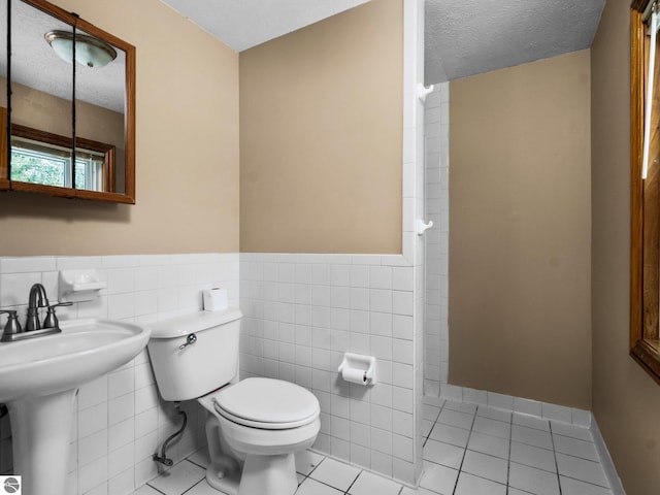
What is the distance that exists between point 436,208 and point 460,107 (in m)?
0.74

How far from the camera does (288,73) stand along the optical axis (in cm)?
195

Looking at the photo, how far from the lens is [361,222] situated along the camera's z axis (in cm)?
173

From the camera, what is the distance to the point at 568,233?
2162mm

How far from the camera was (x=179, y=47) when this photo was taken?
179 cm

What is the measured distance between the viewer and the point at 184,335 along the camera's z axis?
1557mm

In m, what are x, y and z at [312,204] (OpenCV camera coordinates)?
(-0.09, -0.23, 1.88)

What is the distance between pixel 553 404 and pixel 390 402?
1312mm

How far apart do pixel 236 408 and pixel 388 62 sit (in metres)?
1.71

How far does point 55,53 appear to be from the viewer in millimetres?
1288

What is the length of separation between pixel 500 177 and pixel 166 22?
2190mm

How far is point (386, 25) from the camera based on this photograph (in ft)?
5.42

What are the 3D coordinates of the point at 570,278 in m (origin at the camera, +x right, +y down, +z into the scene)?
(1.52, 0.20, 2.16)

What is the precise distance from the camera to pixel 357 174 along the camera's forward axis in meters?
1.74

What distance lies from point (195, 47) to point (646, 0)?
1982mm

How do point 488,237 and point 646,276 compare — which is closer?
point 646,276

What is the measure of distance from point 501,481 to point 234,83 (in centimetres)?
259

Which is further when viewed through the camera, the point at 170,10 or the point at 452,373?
the point at 452,373

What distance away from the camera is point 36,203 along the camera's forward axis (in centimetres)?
128

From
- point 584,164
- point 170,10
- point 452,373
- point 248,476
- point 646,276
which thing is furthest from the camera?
point 452,373

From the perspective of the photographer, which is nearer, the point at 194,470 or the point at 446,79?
the point at 194,470

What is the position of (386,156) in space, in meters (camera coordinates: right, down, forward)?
(0.27, -0.44, 1.66)

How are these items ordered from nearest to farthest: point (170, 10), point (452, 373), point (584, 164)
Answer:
point (170, 10)
point (584, 164)
point (452, 373)
